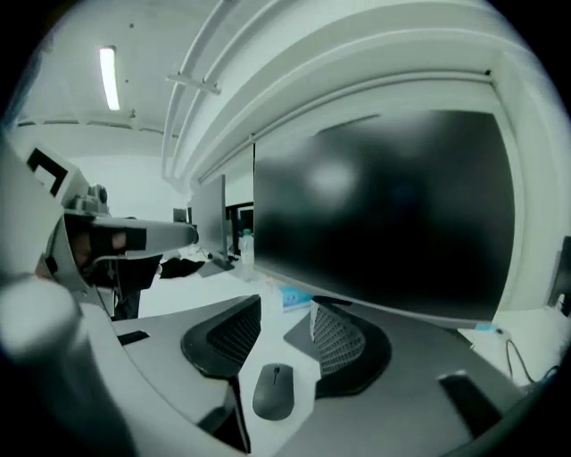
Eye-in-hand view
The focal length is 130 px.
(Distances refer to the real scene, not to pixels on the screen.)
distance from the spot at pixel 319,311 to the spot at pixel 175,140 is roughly 410.5 centimetres
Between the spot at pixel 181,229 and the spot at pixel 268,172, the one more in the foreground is the spot at pixel 181,229.
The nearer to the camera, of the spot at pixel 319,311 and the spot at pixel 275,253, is the spot at pixel 319,311.
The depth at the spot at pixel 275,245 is 32.1 centimetres.
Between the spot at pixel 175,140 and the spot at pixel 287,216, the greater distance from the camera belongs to the spot at pixel 175,140.
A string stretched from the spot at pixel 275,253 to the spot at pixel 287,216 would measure 9.6 centimetres.
